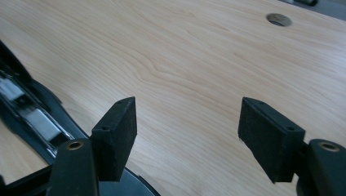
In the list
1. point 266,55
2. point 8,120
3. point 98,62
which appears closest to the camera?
point 8,120

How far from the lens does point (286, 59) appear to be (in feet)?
0.913

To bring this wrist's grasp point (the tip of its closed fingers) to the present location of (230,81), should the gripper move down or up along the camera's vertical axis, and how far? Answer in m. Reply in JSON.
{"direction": "up", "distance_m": 0.029}

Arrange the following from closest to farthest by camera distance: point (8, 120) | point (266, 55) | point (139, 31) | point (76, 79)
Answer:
point (8, 120)
point (76, 79)
point (266, 55)
point (139, 31)

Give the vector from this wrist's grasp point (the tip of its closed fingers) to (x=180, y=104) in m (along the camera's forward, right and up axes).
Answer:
(0.107, 0.001, -0.001)

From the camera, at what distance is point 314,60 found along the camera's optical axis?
0.916 ft

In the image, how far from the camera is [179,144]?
18.8 cm

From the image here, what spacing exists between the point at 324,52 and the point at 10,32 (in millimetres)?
520

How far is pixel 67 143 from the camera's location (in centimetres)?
6.7

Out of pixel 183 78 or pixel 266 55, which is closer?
pixel 183 78

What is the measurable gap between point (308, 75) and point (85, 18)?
0.383 meters

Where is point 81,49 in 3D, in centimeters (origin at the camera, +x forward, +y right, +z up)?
(27.3, -14.2, 7.5)

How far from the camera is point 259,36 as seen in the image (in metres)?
0.313

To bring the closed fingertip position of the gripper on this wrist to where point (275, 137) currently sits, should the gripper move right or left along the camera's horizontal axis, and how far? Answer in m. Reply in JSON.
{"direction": "right", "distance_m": 0.033}

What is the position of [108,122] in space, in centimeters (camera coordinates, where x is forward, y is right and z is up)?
(7.4, -2.7, -1.0)

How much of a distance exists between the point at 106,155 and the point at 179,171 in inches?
4.59

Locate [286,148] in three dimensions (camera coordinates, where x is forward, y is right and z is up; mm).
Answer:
(68, 44, -20)

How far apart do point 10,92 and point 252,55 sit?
1.014ft

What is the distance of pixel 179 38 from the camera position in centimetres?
29.8

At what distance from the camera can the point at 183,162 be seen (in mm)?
177

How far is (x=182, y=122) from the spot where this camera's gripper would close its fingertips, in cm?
9.4

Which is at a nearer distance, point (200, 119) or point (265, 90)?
point (200, 119)

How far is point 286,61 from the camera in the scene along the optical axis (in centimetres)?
27.5

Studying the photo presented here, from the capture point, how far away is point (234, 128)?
0.664ft

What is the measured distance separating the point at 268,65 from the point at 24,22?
41.7 centimetres

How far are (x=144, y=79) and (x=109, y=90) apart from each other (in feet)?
0.159

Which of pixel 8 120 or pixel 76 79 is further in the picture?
pixel 76 79
